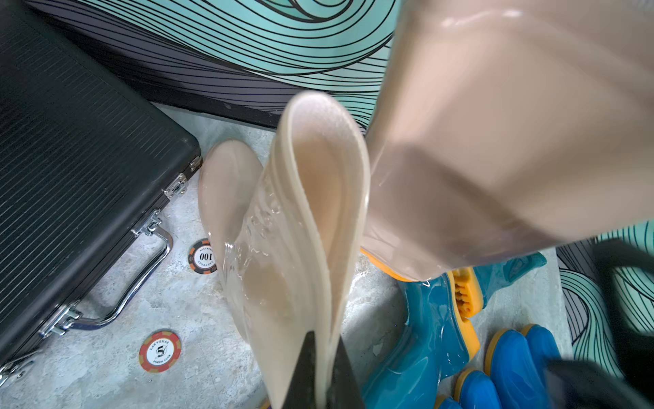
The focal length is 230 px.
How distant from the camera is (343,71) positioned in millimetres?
306

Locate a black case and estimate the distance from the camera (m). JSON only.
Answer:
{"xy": [71, 141], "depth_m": 0.214}

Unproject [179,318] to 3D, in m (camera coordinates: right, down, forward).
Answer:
(-0.170, 0.122, 0.273)

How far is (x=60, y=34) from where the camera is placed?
0.227 metres

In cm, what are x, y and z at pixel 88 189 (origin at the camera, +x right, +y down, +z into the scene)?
(-21.8, -1.7, 21.3)

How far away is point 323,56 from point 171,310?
341mm

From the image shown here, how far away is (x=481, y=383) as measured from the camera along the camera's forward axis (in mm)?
379

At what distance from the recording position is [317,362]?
0.235 ft

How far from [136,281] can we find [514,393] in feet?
1.968

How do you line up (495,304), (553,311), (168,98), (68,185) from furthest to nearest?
1. (553,311)
2. (495,304)
3. (168,98)
4. (68,185)

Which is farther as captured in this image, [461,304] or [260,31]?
[461,304]

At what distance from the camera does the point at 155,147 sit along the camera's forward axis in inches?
9.37

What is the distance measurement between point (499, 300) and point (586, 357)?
13.73 inches

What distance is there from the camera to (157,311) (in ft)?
0.872

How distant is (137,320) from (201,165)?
18.3 cm

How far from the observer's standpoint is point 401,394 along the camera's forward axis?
0.932 feet

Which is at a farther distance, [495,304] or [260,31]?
[495,304]

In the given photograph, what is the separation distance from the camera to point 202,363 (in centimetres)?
27.4

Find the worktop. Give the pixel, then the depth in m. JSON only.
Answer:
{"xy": [169, 301], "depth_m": 0.272}

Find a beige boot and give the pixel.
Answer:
(311, 212)
